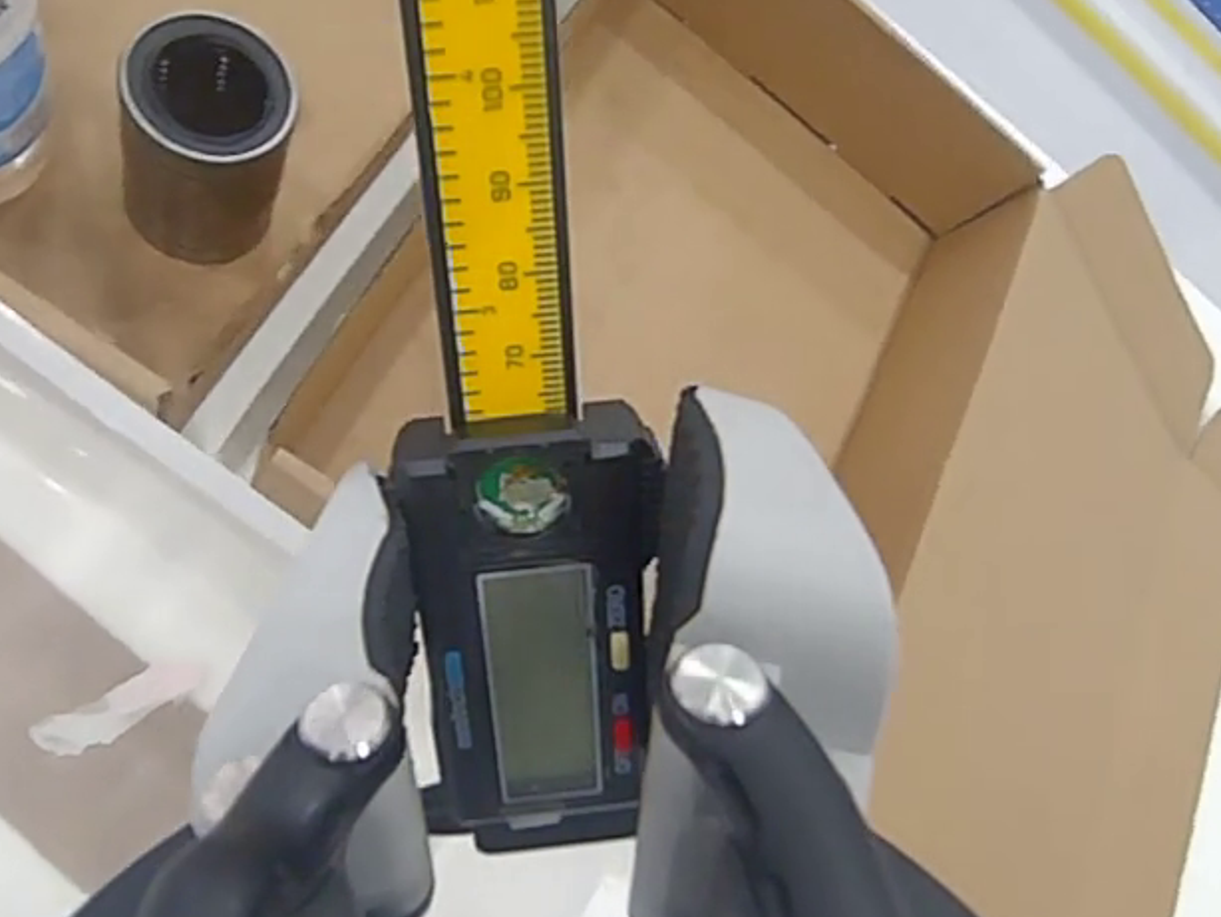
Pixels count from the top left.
What width must the gripper clear to close on the dark round metal sleeve at (209, 98) (mm)? 48 millimeters.
Whats the length of the dark round metal sleeve at (209, 98)
In mm, please. 78 millimeters.
depth of the dark round metal sleeve at (209, 98)
In mm, please. 297 millimeters.
